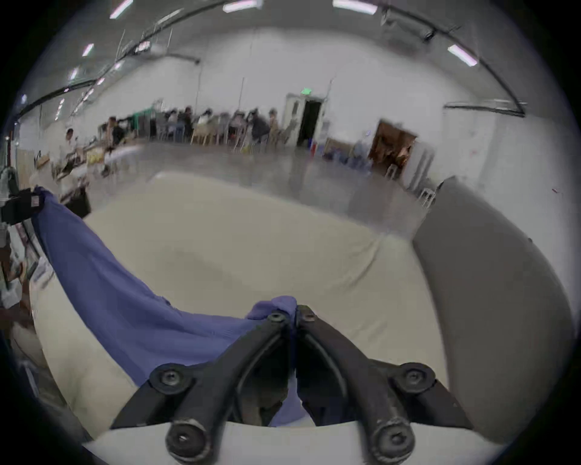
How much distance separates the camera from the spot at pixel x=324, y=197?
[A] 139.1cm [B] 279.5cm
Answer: B
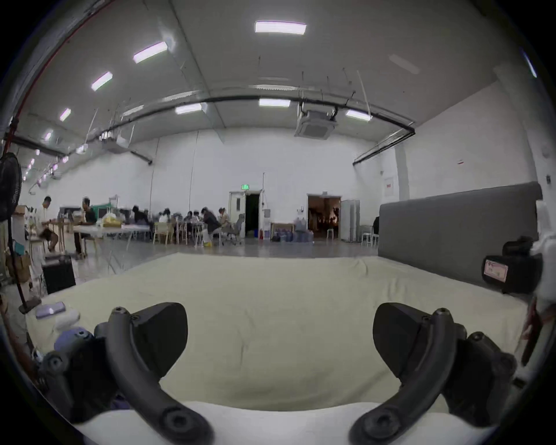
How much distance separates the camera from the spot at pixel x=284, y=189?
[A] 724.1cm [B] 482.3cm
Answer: A
